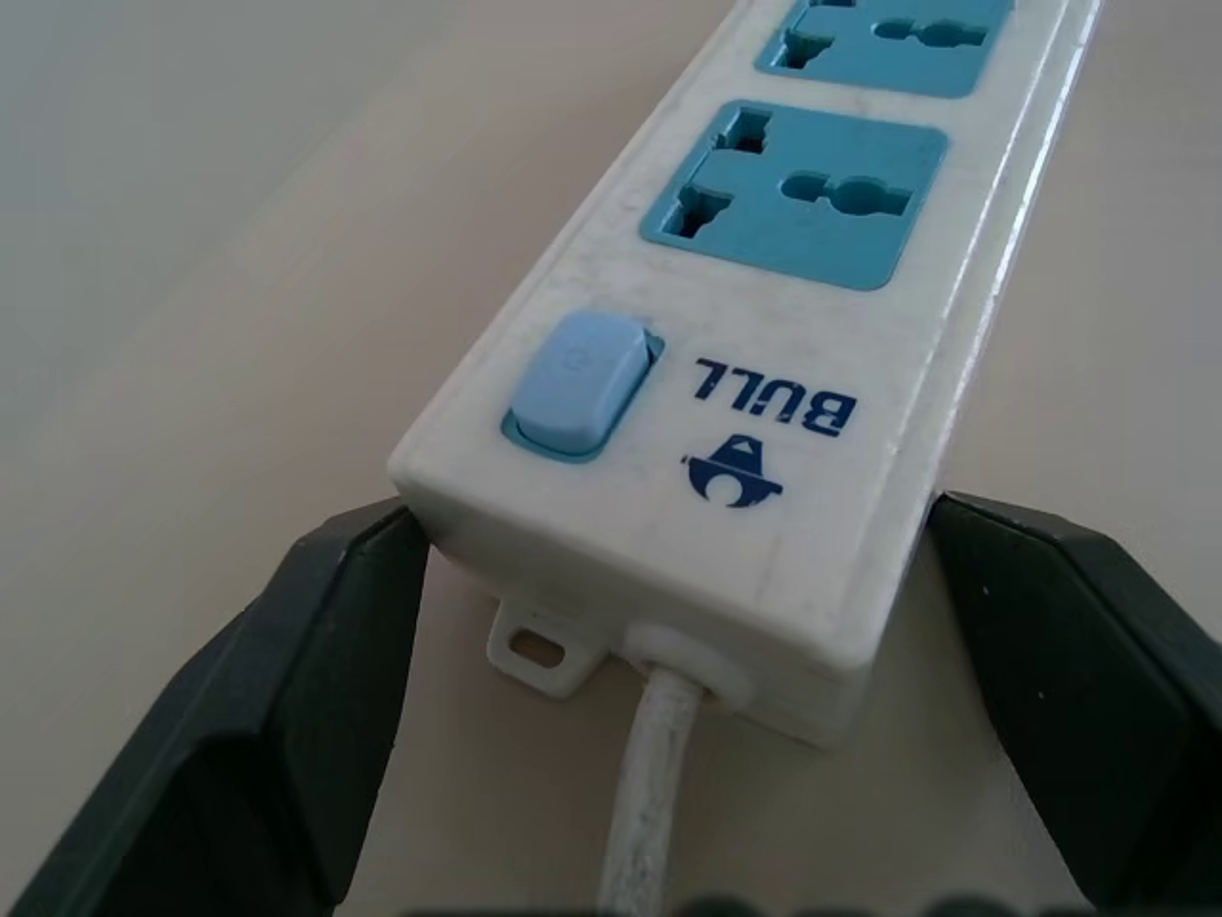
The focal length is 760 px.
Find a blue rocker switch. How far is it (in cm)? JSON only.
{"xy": [575, 381], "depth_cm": 8.2}
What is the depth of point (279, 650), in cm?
6.3
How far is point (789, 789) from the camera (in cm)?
9.1
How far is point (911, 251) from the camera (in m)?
0.088
